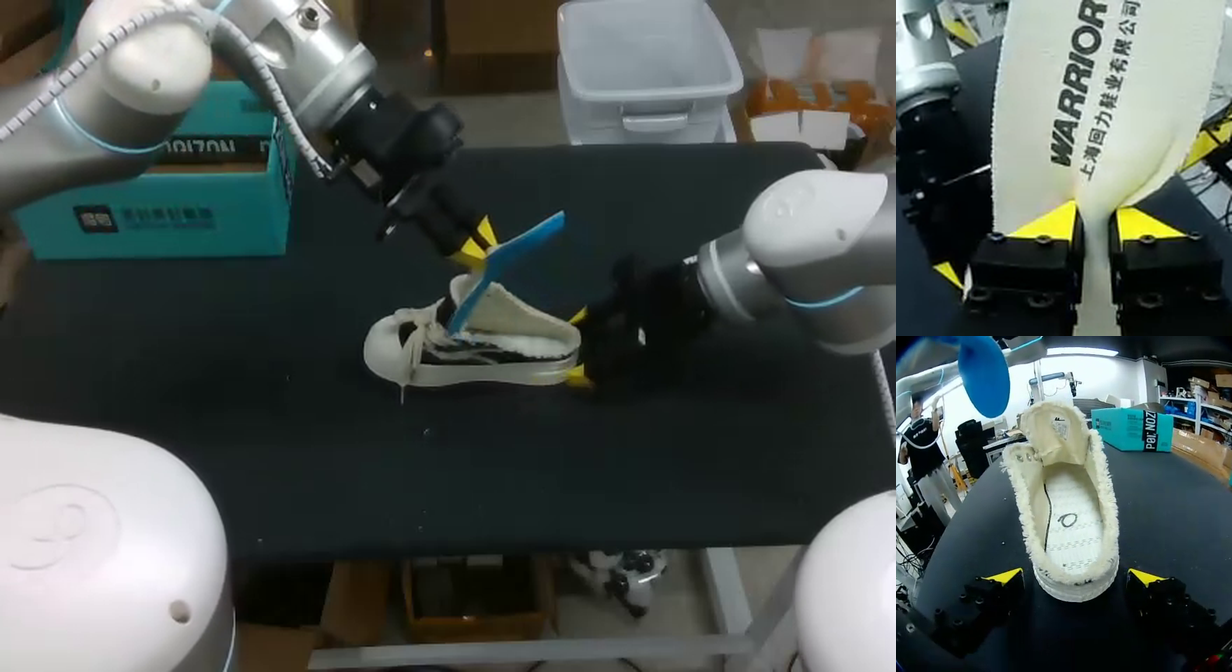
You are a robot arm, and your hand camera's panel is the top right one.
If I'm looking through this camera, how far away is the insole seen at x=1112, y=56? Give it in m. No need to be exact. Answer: Roughly 0.09 meters.
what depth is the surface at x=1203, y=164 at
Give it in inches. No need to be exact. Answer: Close to 46 inches.
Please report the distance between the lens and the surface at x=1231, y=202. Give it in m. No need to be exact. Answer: 1.05 meters, roughly.
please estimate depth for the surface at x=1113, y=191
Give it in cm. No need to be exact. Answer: 11 centimeters, roughly.
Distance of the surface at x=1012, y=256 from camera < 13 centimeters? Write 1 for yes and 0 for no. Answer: 1
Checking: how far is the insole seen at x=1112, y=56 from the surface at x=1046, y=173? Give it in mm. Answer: I'd say 45 millimeters.
